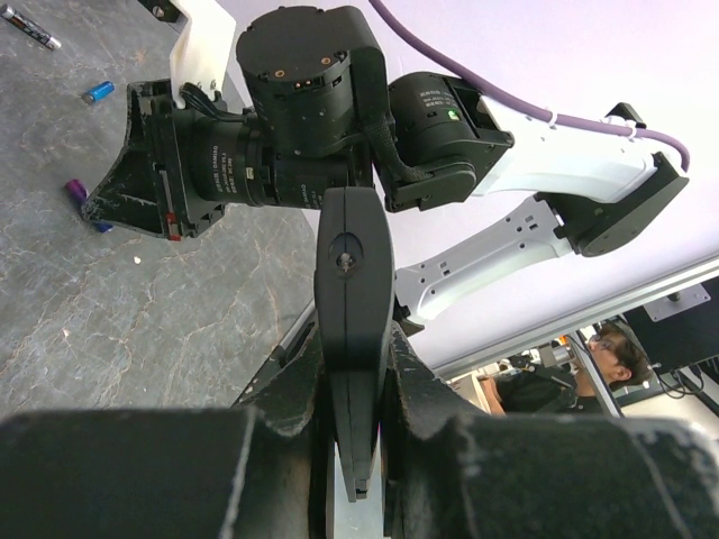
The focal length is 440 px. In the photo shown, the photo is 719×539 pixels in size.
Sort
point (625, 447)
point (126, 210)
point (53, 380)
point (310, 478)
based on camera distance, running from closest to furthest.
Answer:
point (625, 447) < point (310, 478) < point (53, 380) < point (126, 210)

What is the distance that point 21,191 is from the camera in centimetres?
29.0

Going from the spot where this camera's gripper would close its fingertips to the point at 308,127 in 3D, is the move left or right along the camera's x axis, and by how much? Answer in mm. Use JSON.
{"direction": "left", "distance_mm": 27}

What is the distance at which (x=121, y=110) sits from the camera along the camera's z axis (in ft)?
1.412

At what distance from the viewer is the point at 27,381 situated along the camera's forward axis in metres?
0.242

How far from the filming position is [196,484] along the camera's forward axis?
33mm

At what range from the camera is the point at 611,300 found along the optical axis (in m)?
0.827

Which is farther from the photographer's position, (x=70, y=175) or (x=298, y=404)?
(x=70, y=175)

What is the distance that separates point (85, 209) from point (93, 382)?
0.127m

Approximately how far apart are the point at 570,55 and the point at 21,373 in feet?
2.712

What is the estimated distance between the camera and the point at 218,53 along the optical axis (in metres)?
0.290

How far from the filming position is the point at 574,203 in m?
0.434

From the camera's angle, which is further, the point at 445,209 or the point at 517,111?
the point at 445,209

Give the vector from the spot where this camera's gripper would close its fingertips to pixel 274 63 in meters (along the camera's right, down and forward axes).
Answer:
(-0.040, -0.115, 0.053)

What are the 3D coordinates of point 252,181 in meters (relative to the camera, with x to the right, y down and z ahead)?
(-0.072, -0.056, 0.277)

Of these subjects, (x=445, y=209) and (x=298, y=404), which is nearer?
(x=298, y=404)

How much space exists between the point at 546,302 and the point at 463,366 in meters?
0.206

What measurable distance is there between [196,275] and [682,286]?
827mm

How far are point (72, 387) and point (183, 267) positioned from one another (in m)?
0.168

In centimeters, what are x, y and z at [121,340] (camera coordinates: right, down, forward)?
(-17.5, 5.0, 31.2)

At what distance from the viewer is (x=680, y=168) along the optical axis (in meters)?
0.371

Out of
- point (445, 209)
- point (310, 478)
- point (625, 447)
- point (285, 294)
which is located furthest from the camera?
point (445, 209)

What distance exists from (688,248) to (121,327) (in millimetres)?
894

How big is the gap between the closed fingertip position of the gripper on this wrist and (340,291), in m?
0.075

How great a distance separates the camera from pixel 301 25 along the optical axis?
212mm

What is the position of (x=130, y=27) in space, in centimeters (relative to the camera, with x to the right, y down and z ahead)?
(-27.9, -28.8, 51.6)

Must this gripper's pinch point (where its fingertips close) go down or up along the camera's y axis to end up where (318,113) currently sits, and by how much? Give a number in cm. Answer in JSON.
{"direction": "up", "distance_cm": 9.8}
